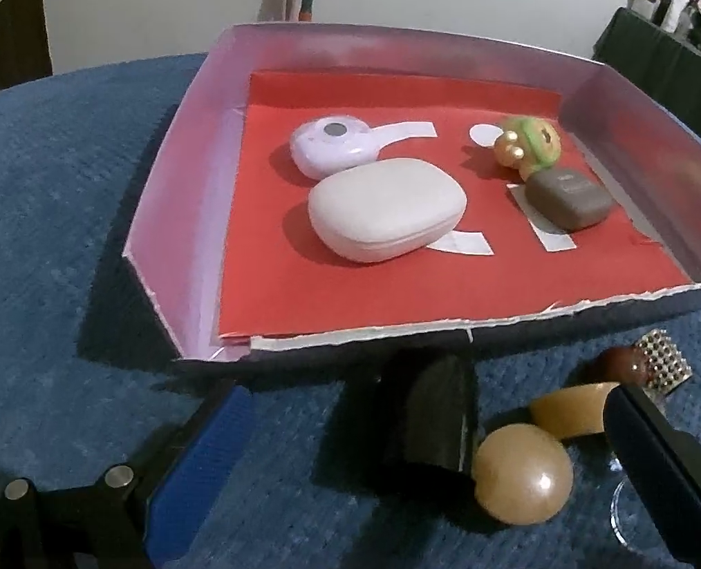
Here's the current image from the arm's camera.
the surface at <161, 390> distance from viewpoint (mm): 154
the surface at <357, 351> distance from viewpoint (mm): 142
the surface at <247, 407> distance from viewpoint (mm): 107
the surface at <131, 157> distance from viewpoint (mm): 250
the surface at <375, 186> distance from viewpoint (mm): 205
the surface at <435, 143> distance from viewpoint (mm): 282
